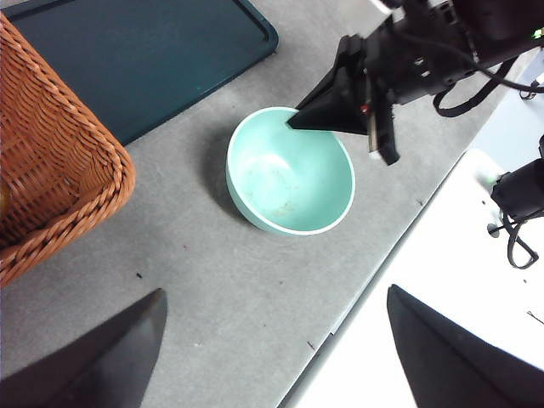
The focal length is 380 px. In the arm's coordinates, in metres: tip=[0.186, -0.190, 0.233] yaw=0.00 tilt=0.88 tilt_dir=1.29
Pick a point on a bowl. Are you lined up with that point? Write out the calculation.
Bowl: at (290, 176)
Spot straight below the gripper: (194, 362)
Offset right in the picture ≈ 0.080 m
Offset up in the picture ≈ 0.180 m
Picture right, in the arm's axes = (cos(yaw), sin(yaw)) = (cos(0.00), sin(0.00)) = (1.000, 0.000)
Picture up, in the arm's axes = (-sin(yaw), cos(yaw)) = (0.000, 1.000)
Move = offset right * picture right + offset up * picture up = 0.080 * (1.000, 0.000) + 0.180 * (0.000, 1.000) = (0.080, 0.180) m
Target = tip + move = (0.186, -0.190) + (0.080, 0.180) = (0.266, -0.010) m
Distance to move = sqrt(0.080^2 + 0.180^2) = 0.197 m
Lined up (within 0.02 m)? 0.197 >= 0.02, so no
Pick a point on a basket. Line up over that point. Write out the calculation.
Basket: at (66, 173)
Spot straight below the gripper: (194, 362)
Offset right in the picture ≈ -0.115 m
Offset up in the picture ≈ 0.132 m
Picture right, in the arm's axes = (cos(yaw), sin(yaw)) = (cos(0.00), sin(0.00)) = (1.000, 0.000)
Picture up, in the arm's axes = (-sin(yaw), cos(yaw)) = (0.000, 1.000)
Move = offset right * picture right + offset up * picture up = -0.115 * (1.000, 0.000) + 0.132 * (0.000, 1.000) = (-0.115, 0.132) m
Target = tip + move = (0.186, -0.190) + (-0.115, 0.132) = (0.071, -0.058) m
Distance to move = sqrt((-0.115)^2 + 0.132^2) = 0.175 m
Lined up before the move (within 0.02 m)? 0.175 >= 0.02, so no
